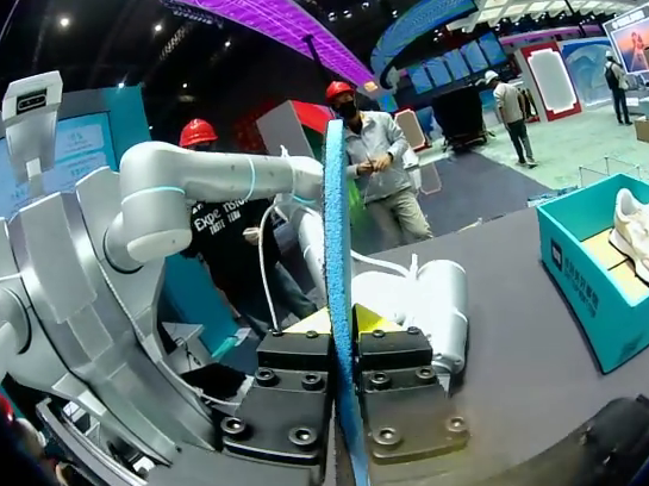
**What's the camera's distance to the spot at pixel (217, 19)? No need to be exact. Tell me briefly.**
Looks like 13 feet.

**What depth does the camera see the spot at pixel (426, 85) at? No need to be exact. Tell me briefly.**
That's 20 feet.

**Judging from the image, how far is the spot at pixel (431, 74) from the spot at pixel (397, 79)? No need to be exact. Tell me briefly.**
That's roughly 4 feet.

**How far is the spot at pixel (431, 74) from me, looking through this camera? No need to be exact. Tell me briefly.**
It's roughly 19 feet from the lens.

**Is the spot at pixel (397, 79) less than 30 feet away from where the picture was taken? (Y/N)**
Y

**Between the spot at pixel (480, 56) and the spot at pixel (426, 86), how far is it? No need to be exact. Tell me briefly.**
Close to 7 feet.

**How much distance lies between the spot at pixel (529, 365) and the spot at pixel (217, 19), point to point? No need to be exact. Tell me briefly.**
25 feet

